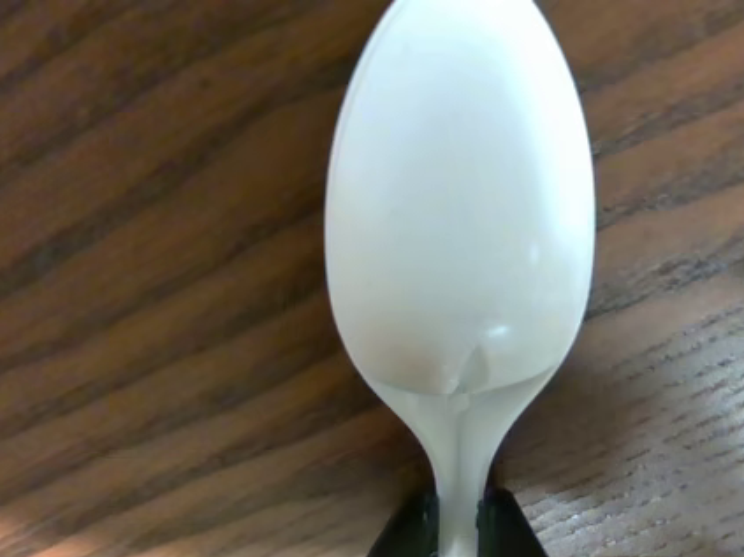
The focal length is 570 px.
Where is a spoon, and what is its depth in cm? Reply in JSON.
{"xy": [459, 192], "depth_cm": 7.6}
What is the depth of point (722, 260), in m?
0.085
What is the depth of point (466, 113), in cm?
7.3
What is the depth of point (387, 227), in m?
0.077
